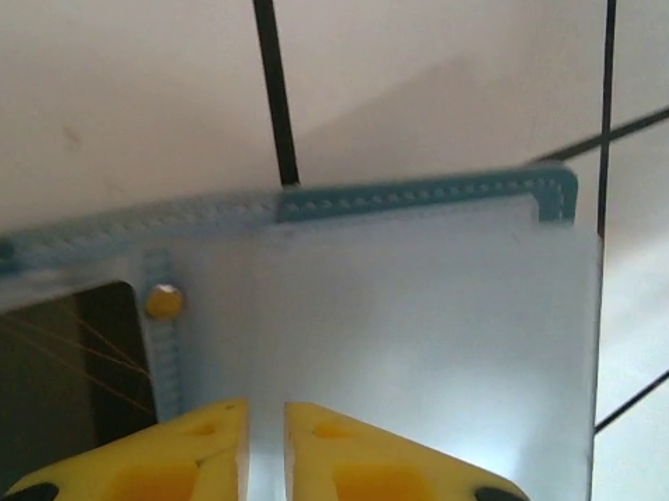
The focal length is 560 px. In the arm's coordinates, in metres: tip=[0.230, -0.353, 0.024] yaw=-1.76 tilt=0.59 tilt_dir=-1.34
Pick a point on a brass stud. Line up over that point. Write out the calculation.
Brass stud: pixel (164, 301)
Going straight down, the gripper lands at: (236, 398)
Gap right in the image ≈ -0.013 m
Gap up in the image ≈ 0.022 m
Image right, in the arm's axes = (cos(yaw), sin(yaw)) = (cos(-1.76), sin(-1.76)) = (-0.188, -0.982)
Image up, in the arm's axes = (-sin(yaw), cos(yaw)) = (0.982, -0.188)
Move = gap right * image right + gap up * image up = -0.013 * (-0.188, -0.982) + 0.022 * (0.982, -0.188) = (0.024, 0.009) m
Target = tip + move = (0.230, -0.353) + (0.024, 0.009) = (0.254, -0.344) m
Length of the move = sqrt(0.024^2 + 0.009^2) = 0.026 m
Lined up before moving (within 0.02 m)? 0.026 >= 0.02, so no
